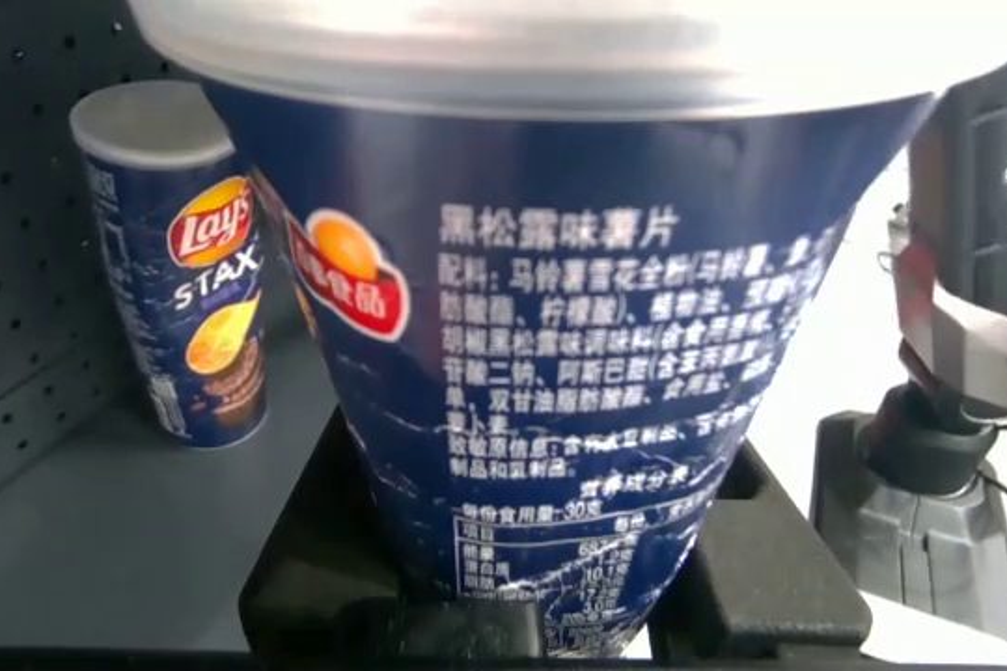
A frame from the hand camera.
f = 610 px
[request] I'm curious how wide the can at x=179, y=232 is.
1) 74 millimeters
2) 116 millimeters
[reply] 1
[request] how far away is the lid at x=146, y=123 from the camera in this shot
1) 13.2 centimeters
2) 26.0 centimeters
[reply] 2
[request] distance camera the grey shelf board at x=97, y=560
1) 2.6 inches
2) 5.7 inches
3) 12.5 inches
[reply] 3
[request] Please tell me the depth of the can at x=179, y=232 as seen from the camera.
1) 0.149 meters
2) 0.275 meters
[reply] 2
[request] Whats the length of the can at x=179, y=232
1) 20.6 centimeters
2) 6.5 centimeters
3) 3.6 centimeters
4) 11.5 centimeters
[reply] 1
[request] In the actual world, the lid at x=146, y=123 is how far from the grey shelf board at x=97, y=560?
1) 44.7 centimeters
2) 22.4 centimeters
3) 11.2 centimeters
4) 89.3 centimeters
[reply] 2
